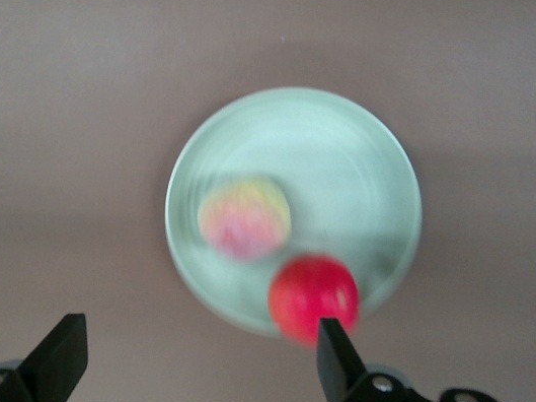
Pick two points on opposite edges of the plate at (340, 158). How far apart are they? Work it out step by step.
Actual span ≈ 23.1 cm
Edges: (226, 318), (381, 122)
Span in the image = √((381 - 226)² + (318 - 122)²) = 250 px
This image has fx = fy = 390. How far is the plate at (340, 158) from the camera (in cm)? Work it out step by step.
Distance from the camera = focal length × actual span / span in the image = 390 × 23.1 / 250 = 36.0 cm
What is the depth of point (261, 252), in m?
0.321
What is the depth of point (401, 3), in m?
0.333
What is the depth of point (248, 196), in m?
0.313
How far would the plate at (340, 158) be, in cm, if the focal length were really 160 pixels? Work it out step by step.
Distance from the camera = focal length × actual span / span in the image = 160 × 23.1 / 250 = 14.8 cm
